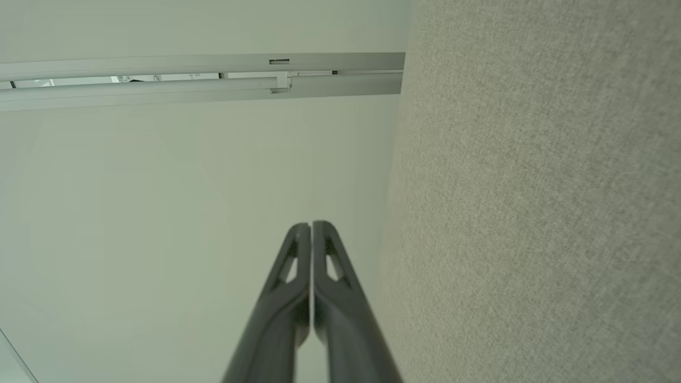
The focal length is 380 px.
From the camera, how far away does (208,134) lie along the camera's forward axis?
2.259ft

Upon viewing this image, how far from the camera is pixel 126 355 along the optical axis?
0.922m

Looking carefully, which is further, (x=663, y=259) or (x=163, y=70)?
(x=163, y=70)

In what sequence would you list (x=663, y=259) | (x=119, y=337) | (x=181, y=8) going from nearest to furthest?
1. (x=663, y=259)
2. (x=181, y=8)
3. (x=119, y=337)

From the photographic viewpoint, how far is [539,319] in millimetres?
204

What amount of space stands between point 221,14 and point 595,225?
61.8 centimetres

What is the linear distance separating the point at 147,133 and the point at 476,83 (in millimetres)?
601

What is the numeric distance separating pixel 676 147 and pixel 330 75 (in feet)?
1.960

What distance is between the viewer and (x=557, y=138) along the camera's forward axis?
19.3cm

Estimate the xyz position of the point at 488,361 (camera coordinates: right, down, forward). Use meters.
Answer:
(0.096, 0.110, 0.250)

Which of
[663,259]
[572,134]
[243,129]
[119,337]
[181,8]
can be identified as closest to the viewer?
[663,259]

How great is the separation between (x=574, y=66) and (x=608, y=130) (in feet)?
0.122

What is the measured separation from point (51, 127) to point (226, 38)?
356mm

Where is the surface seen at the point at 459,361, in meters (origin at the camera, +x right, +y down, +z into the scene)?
(0.089, 0.127, 0.287)

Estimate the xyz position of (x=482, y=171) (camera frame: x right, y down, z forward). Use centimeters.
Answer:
(9.2, -1.3, 25.6)

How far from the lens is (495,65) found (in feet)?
0.788

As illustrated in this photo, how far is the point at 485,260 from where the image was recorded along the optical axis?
0.833 ft

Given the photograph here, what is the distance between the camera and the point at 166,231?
2.524 ft

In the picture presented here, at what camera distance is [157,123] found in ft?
2.162

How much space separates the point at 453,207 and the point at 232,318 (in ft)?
2.591

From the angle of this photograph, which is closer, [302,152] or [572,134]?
[572,134]

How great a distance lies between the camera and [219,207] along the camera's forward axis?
766 millimetres

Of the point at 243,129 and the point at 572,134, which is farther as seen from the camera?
the point at 243,129
